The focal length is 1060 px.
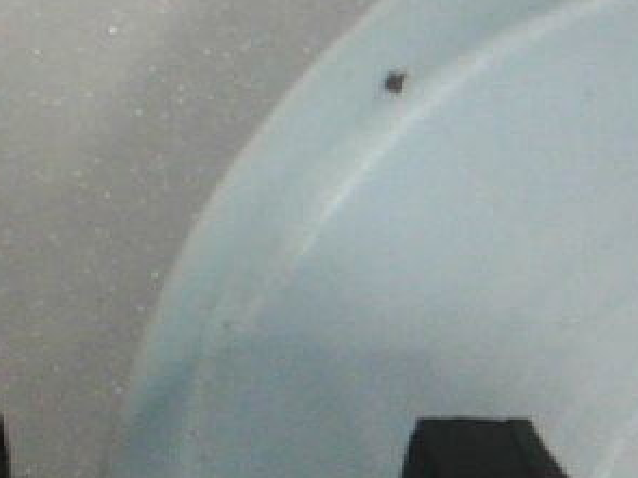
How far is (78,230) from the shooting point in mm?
135

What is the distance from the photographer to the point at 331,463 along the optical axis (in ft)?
0.456

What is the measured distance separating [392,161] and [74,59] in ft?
0.142

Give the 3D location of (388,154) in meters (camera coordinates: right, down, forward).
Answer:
(0.009, -0.011, 0.139)

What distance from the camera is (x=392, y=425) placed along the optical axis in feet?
0.458

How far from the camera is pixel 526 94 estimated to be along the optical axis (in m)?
0.141

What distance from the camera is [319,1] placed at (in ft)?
0.453

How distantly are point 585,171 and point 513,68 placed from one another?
0.016 metres

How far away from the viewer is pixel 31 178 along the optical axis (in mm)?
134

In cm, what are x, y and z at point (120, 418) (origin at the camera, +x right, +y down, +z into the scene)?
(-2.6, 2.3, 13.6)

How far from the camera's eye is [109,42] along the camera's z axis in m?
0.135

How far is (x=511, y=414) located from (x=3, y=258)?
69 millimetres

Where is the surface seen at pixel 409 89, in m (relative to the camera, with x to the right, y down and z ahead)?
(0.012, -0.019, 0.140)

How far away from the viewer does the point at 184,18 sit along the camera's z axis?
136 millimetres

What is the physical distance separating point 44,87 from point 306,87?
0.111 feet

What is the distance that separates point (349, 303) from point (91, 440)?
38 mm

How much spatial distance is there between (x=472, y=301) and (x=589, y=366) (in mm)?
17

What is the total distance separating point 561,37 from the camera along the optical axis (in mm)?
142
